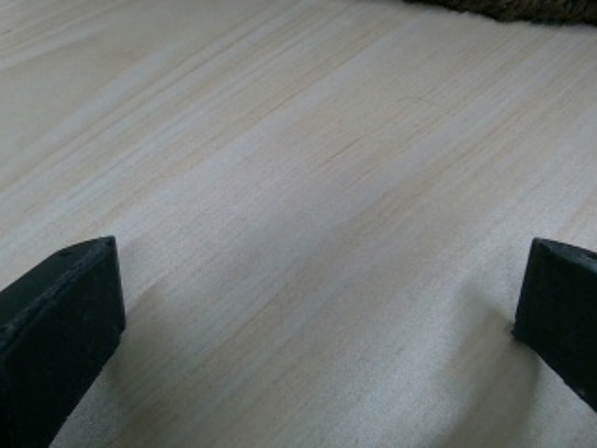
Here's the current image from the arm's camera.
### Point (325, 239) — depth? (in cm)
Maybe 10.9 cm.

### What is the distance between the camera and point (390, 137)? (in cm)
Point (390, 137) sits about 12.5 cm away.

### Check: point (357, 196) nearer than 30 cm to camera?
yes

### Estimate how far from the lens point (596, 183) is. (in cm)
Looks like 11.9 cm.

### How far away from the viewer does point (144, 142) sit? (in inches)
Approximately 4.8 in.

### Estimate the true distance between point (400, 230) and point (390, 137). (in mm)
About 32 mm, straight-line.

